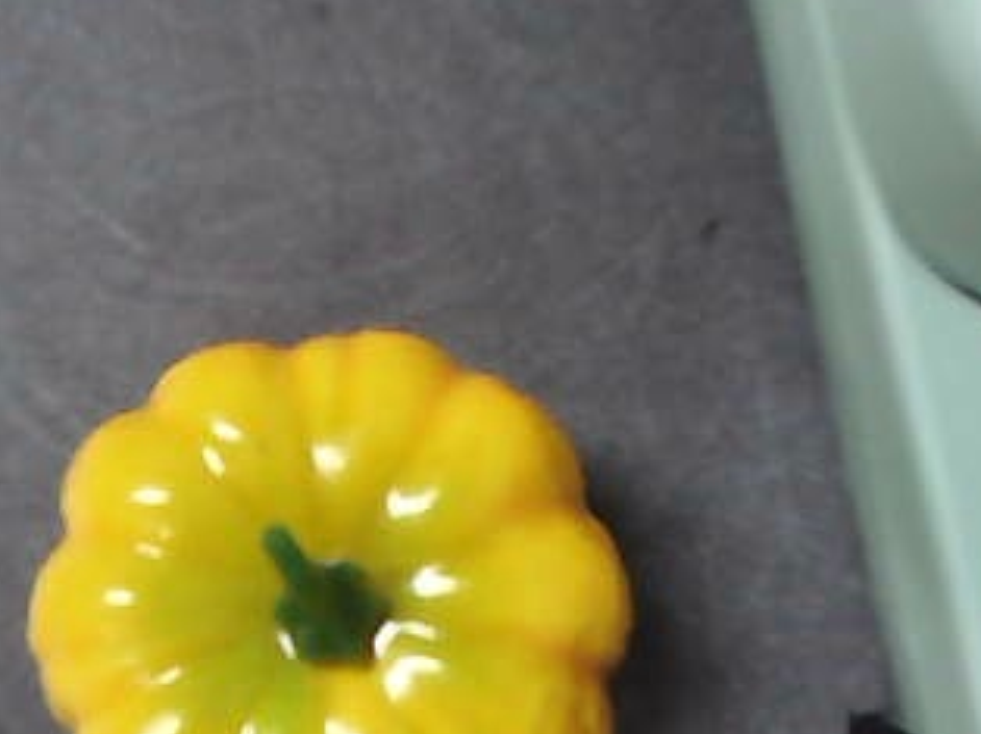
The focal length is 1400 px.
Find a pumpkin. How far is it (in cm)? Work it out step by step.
Location: (329, 626)
Edge pixels: (37, 587), (616, 660)
Apparent size = √((616 − 37)² + (660 − 587)²) = 584 px
True size ≈ 7.5 cm
Depth = focal length × true size ÷ apparent size = 1400 × 7.5 ÷ 584 = 18.0 cm
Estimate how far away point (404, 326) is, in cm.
23.5
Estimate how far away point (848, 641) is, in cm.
22.4
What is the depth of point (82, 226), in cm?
23.8
